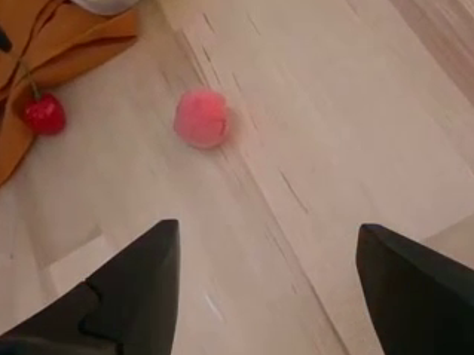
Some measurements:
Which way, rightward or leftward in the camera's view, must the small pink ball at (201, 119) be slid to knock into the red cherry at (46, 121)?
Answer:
leftward
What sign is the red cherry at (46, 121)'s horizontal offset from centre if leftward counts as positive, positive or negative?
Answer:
positive
